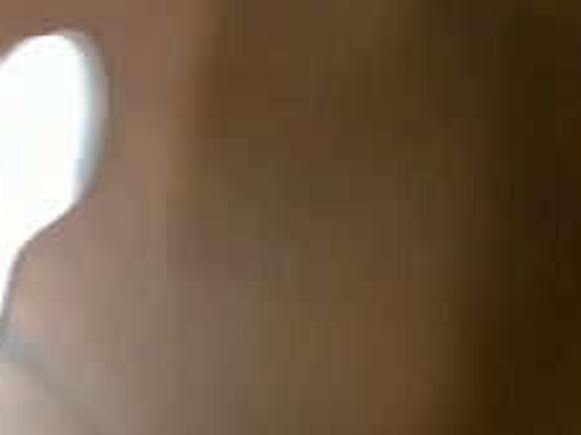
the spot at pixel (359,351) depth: 0.283 meters
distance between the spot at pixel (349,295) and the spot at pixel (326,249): 0.017 meters
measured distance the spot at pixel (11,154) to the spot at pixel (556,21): 0.177 meters
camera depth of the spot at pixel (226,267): 0.271 meters
